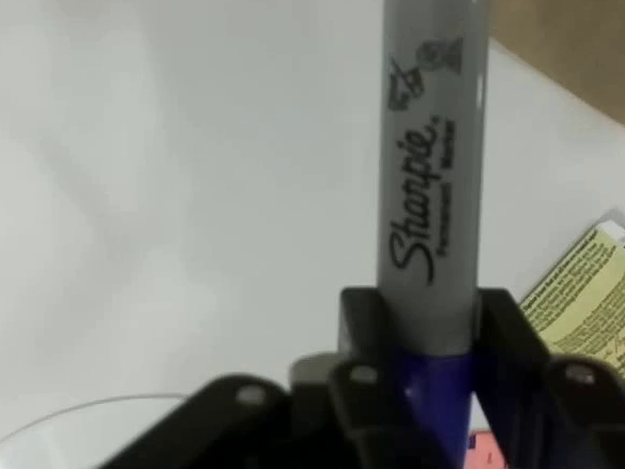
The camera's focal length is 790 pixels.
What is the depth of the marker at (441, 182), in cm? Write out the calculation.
Actual span ≈ 1.9 cm
Edge pixels: (381, 181), (481, 184)
Span in the image = √((481 − 381)² + (184 − 181)²) = 100 px
Depth = focal length × actual span / span in the image = 790 × 1.9 / 100 = 15.0 cm
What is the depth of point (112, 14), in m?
0.238
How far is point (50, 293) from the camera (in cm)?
27.4
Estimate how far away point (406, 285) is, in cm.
15.9
